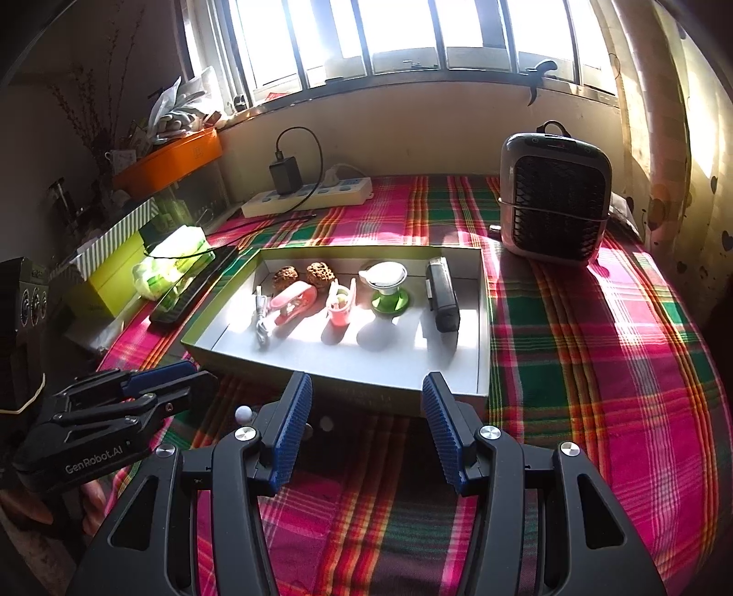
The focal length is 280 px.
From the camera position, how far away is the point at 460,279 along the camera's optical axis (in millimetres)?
256

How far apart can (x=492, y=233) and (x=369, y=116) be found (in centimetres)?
34.9

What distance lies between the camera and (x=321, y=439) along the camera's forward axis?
169mm

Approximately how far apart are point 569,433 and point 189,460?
0.660ft

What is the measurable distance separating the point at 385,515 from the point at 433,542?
0.107ft

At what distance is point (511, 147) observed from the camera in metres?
0.207

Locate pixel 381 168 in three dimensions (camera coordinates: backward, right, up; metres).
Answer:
(-0.526, 0.035, 0.284)

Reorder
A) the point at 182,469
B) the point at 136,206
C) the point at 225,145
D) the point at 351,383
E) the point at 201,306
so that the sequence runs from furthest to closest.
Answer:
1. the point at 225,145
2. the point at 136,206
3. the point at 201,306
4. the point at 351,383
5. the point at 182,469

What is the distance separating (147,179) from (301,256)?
16.51 inches

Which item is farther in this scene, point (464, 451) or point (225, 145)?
point (225, 145)

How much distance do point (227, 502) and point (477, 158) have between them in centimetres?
58.7

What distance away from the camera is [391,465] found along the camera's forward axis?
0.150 m

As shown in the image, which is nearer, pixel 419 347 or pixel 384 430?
pixel 384 430

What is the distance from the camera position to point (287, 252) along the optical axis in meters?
0.297

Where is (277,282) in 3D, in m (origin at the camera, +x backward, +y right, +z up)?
(-0.276, -0.088, 0.026)

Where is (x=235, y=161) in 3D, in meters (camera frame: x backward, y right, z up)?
(-0.564, -0.310, 0.351)

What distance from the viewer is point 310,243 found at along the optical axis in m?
0.363

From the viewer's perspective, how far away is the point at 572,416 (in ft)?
0.460

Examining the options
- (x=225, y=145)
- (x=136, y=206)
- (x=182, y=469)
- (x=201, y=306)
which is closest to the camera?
(x=182, y=469)

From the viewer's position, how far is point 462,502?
0.404 ft

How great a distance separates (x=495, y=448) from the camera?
0.225ft

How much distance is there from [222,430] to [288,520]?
0.089 metres

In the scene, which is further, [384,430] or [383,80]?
[383,80]
